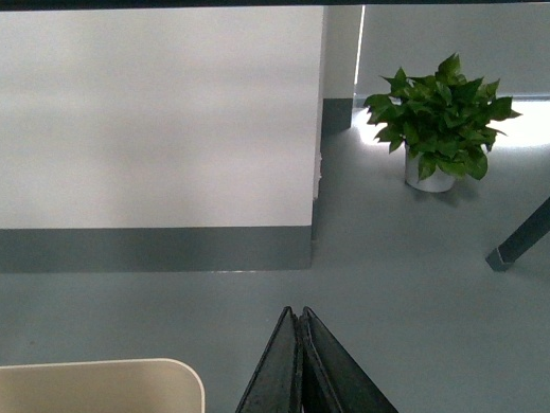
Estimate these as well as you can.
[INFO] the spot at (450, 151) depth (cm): 115.7
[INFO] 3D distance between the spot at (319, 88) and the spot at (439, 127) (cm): 56.4
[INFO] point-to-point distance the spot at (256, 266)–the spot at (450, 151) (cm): 61.9
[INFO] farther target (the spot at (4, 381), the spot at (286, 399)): spot at (4, 381)
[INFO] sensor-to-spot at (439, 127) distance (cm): 117.3
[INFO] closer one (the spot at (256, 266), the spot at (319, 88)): spot at (319, 88)
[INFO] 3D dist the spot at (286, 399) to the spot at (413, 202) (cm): 121.0
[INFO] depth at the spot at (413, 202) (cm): 121.4
